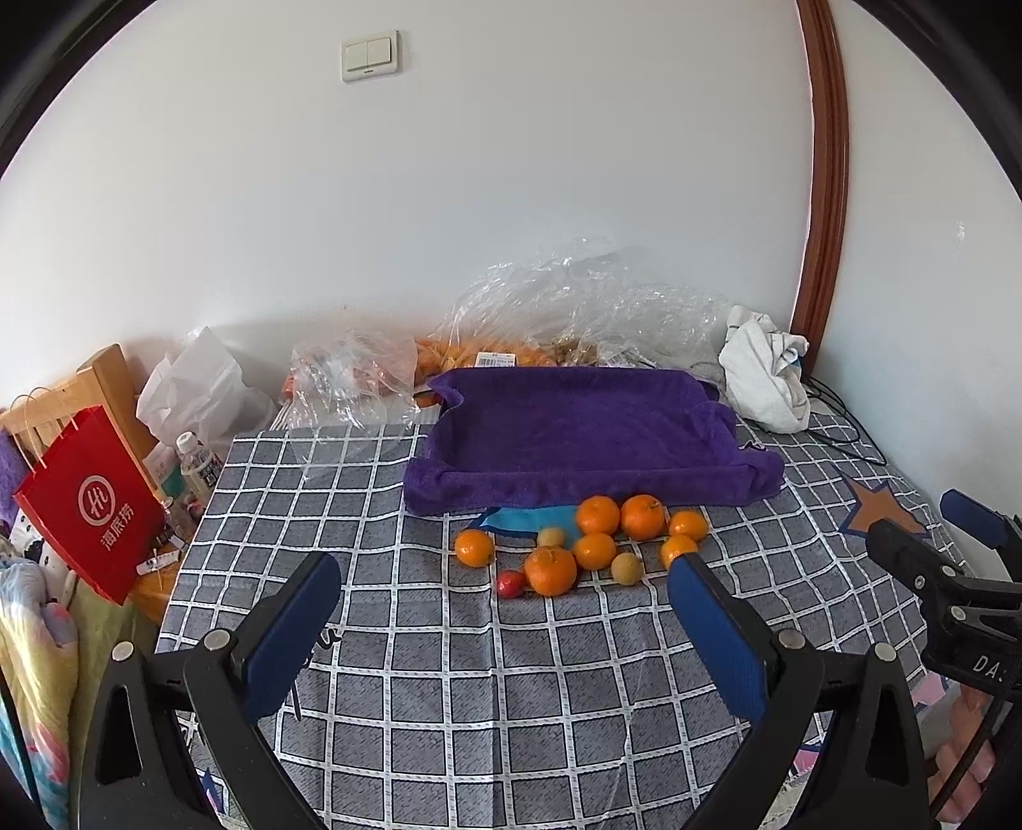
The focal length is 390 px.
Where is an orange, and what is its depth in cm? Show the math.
Pixel: (551, 569)
Edges: (528, 581), (574, 558)
Apparent size = sqrt((574 - 528)^2 + (581 - 558)^2) = 51 px
True size: about 4.0 cm
Depth = focal length * true size / apparent size = 390 * 4.0 / 51 = 30.6 cm
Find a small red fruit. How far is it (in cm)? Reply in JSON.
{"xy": [509, 580], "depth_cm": 29.0}
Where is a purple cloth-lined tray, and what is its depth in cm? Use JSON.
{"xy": [537, 436], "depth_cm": 44.9}
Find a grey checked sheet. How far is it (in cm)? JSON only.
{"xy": [448, 704], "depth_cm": 22.3}
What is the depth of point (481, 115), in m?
0.42
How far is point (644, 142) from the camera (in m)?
0.45
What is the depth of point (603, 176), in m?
0.49
